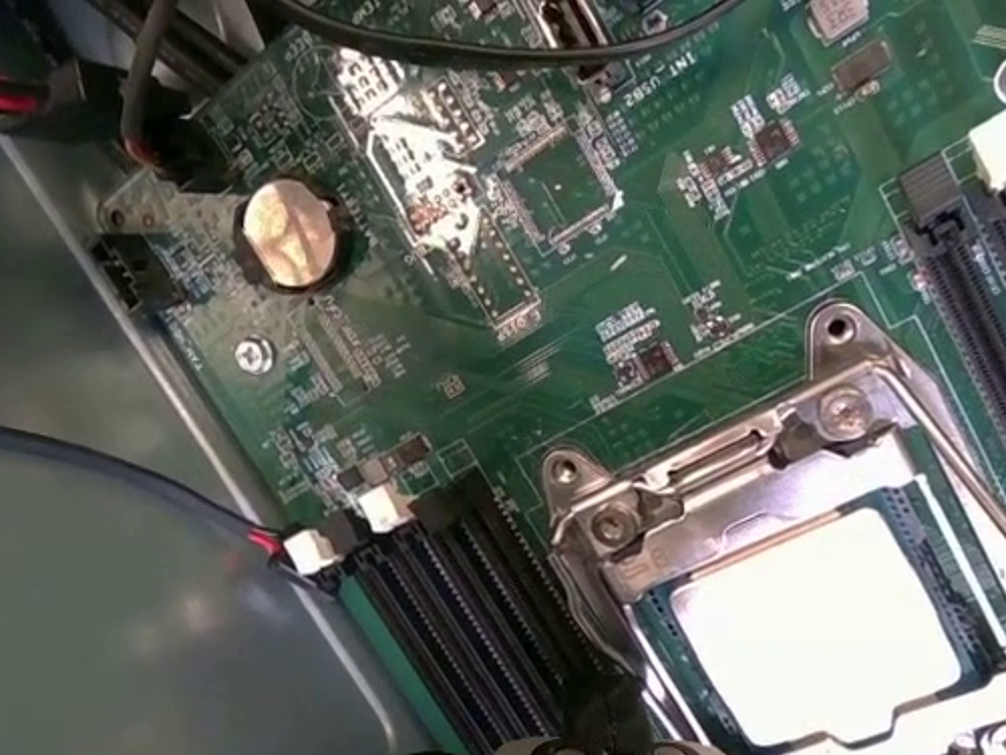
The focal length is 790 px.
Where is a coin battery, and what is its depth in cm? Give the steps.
Location: (292, 232)
Endpoints: (267, 184), (327, 280)
Size in the image = √((327 - 267)² + (280 - 184)²) = 113 px
Real size ≈ 2.1 cm
Depth = focal length × real size / size in the image = 790 × 2.1 / 113 = 14.7 cm
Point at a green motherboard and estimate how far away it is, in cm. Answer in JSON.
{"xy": [562, 220], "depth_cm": 14.3}
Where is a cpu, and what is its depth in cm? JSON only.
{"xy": [813, 623], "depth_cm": 14.7}
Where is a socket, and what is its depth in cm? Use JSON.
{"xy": [844, 407], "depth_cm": 13.6}
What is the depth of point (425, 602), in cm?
17.2
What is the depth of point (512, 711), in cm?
17.7
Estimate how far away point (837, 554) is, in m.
0.14
